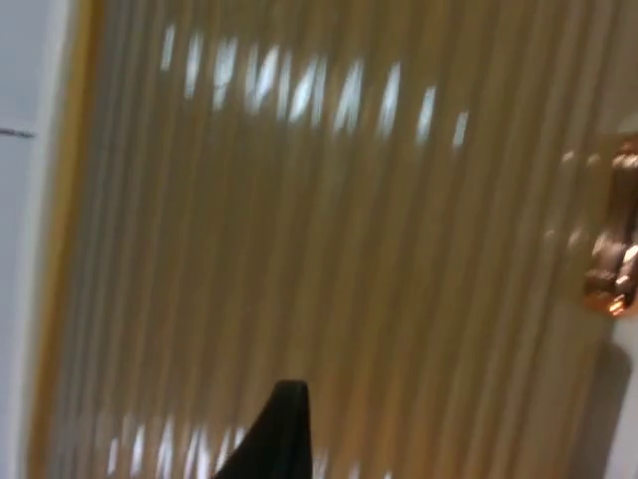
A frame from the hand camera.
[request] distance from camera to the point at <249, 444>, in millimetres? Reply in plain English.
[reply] Measured from the camera, the point at <249, 444> is 95 millimetres away.
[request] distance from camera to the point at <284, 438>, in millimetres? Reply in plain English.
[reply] Measured from the camera, the point at <284, 438> is 95 millimetres away.
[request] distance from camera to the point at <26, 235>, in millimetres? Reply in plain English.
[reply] Measured from the camera, the point at <26, 235> is 442 millimetres away.
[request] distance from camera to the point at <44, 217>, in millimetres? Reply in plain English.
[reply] Measured from the camera, the point at <44, 217> is 445 millimetres away.
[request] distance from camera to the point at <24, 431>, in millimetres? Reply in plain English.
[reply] Measured from the camera, the point at <24, 431> is 478 millimetres away.
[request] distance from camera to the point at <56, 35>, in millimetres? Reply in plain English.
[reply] Measured from the camera, the point at <56, 35> is 418 millimetres away.
